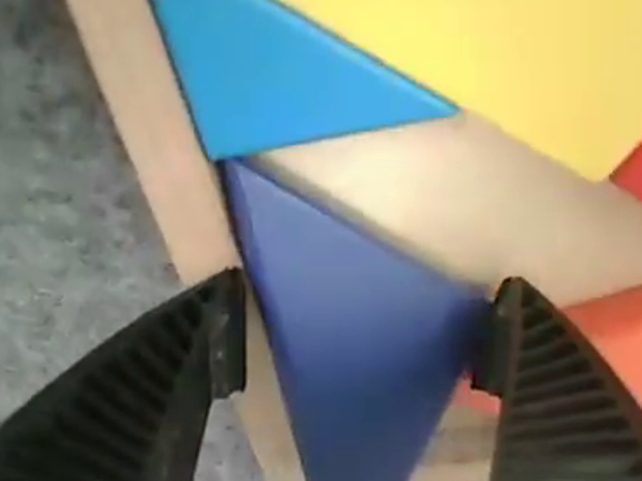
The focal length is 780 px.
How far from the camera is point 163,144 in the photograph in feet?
0.37

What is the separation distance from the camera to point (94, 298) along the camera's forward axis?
0.451 feet

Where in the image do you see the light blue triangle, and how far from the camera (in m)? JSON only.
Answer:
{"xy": [265, 61], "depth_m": 0.104}

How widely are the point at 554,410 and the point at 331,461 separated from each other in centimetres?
5.5

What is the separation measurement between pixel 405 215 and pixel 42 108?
0.194 ft

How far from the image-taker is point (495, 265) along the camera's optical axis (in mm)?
133

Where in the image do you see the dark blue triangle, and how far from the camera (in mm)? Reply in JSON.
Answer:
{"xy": [353, 400], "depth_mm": 138}

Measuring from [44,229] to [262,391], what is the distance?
1.95 inches

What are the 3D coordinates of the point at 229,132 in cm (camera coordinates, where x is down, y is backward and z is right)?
(-1.6, -11.1, -1.3)

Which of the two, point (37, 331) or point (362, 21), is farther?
point (37, 331)

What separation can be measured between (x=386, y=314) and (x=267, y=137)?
37 mm

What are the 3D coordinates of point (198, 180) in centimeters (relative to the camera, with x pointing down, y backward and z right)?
(-0.9, -11.8, -1.9)

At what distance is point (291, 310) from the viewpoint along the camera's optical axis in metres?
0.13

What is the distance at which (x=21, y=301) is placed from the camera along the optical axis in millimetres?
137

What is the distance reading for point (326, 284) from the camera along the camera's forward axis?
12.7cm

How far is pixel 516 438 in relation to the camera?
0.09m

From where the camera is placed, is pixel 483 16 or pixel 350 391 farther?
pixel 350 391

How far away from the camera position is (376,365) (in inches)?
5.30
